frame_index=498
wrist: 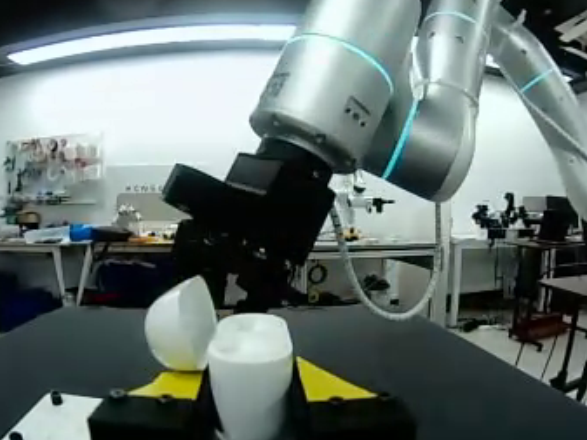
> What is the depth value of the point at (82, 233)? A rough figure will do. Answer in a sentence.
Seen from the camera, the point at (82, 233) lies at a depth of 2.5 m.
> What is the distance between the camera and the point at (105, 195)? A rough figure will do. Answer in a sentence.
The point at (105, 195) appears at a camera distance of 2.9 m.
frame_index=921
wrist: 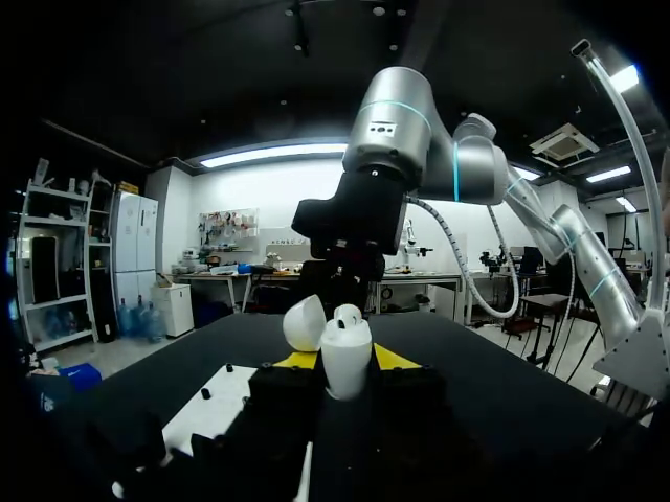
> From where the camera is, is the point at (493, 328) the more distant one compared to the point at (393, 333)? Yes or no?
yes
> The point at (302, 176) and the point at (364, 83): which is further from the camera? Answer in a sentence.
Between the point at (302, 176) and the point at (364, 83), the object deeper in the scene is the point at (302, 176).
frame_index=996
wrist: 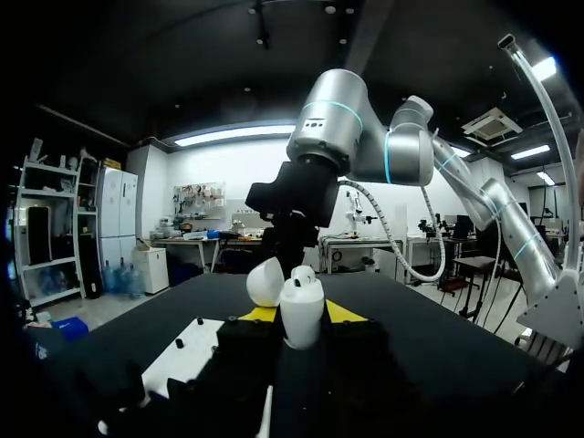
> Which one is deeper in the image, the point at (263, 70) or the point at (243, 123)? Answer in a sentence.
When the point at (243, 123) and the point at (263, 70) are compared by camera distance, the farther is the point at (243, 123).
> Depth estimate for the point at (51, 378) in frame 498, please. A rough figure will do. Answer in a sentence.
The point at (51, 378) in frame 498 is at a depth of 0.3 m.
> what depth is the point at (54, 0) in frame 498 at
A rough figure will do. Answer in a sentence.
The depth of the point at (54, 0) in frame 498 is 2.5 m.
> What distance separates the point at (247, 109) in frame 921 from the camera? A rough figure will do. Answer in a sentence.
Relative to the camera, the point at (247, 109) in frame 921 sits at a depth of 2.5 m.
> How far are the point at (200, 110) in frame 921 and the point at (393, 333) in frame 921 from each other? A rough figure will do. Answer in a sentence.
Going straight from the point at (200, 110) in frame 921 to the point at (393, 333) in frame 921 covers 4.0 m.
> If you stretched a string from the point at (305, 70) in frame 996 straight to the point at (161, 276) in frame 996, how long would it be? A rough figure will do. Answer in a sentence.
The point at (161, 276) in frame 996 lies at a distance from the point at (305, 70) in frame 996 of about 3.7 m.
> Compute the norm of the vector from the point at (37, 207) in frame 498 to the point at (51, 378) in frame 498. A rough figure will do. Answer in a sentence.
The point at (51, 378) in frame 498 lies at a distance from the point at (37, 207) in frame 498 of about 3.3 m.
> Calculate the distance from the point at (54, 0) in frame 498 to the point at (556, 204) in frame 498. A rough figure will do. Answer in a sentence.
The real-world distance between the point at (54, 0) in frame 498 and the point at (556, 204) in frame 498 is approximately 5.5 m.
